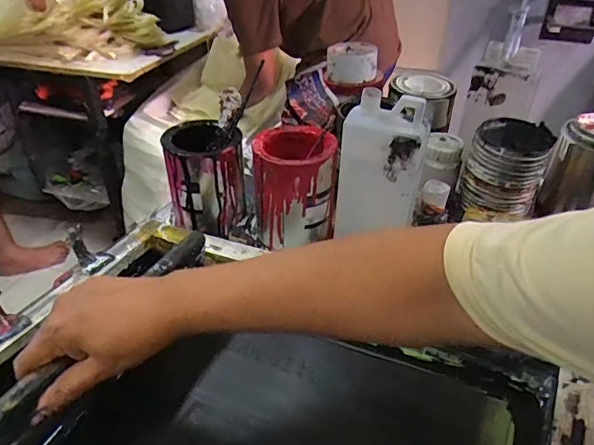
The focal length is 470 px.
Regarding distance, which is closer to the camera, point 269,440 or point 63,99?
point 269,440

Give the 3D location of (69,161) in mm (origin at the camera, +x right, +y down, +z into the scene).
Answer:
(-887, -238, 1869)

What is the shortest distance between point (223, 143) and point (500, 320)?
1.518 feet

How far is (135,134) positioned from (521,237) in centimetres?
150.9

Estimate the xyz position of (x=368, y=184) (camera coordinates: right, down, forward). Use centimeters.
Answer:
(9.2, -4.9, 59.7)

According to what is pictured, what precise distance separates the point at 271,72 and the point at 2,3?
876 mm

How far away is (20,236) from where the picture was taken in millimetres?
2082

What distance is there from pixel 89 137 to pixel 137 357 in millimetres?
1514

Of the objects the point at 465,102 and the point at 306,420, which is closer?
the point at 306,420

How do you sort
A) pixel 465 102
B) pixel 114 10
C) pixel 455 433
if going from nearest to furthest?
pixel 455 433 → pixel 465 102 → pixel 114 10

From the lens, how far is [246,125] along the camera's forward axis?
5.543 feet

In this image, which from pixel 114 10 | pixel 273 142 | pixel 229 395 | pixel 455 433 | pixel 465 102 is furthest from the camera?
pixel 114 10

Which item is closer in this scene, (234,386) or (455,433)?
(455,433)

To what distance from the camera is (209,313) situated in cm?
36.8

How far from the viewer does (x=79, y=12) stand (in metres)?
1.547

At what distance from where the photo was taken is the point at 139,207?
65.55 inches

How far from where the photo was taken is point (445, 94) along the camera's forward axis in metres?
0.743

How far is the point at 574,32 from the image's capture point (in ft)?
5.707

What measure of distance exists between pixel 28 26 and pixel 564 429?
1741 millimetres

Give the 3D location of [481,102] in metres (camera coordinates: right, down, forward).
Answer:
(0.290, -0.188, 0.730)

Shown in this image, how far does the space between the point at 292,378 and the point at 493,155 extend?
40.4 centimetres

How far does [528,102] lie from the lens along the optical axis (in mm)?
724

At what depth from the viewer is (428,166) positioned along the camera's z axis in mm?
705
